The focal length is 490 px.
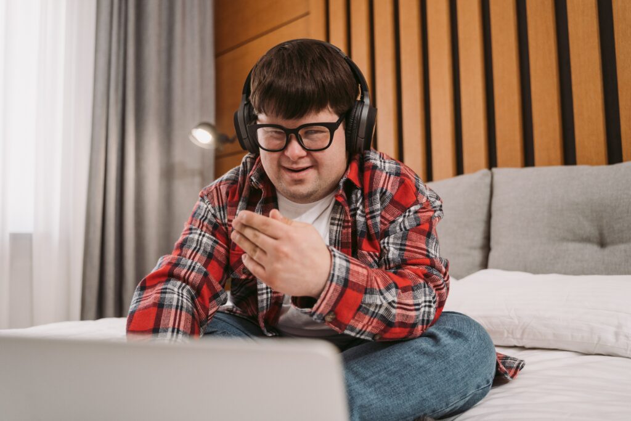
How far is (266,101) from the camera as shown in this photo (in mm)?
893

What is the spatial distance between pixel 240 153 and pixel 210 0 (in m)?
0.99

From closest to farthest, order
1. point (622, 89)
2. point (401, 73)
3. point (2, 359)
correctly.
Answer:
point (2, 359) → point (622, 89) → point (401, 73)

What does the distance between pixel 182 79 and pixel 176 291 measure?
2.32 meters

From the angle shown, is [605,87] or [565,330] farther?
[605,87]

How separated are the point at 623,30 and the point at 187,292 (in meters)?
1.46

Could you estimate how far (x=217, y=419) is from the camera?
0.26 metres

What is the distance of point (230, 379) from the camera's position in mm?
253

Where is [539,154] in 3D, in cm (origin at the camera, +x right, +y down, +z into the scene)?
(75, -19, 164)

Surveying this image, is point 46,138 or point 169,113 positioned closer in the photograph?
point 46,138

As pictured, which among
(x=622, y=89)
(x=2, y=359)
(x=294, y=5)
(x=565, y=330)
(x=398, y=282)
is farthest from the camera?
(x=294, y=5)

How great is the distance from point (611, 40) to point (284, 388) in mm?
1682

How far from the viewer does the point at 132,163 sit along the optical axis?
2.62m

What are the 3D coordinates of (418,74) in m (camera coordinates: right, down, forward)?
(0.42, -0.55, 1.99)

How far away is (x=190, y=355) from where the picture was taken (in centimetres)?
25

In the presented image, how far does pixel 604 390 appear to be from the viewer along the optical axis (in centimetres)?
77

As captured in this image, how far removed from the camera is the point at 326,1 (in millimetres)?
2453

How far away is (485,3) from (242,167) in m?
1.33

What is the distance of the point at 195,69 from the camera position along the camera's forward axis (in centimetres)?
289

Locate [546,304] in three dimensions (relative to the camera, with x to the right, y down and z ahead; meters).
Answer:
(0.49, 0.20, 1.04)

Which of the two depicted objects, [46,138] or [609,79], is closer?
[609,79]

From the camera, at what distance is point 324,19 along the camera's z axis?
7.98 ft

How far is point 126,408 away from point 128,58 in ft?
8.92
